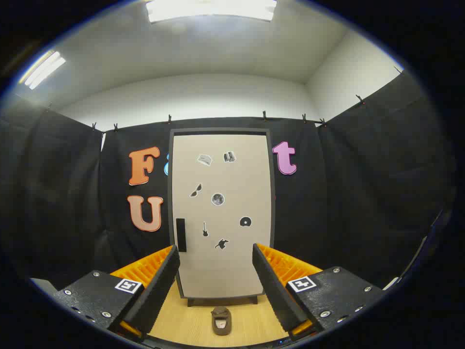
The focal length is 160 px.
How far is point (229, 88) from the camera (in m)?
1.778
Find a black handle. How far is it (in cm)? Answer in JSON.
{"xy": [180, 235], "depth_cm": 48.4}
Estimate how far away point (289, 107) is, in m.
1.753
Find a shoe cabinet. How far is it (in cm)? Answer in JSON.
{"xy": [221, 213], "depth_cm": 51.0}
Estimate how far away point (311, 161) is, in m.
1.117
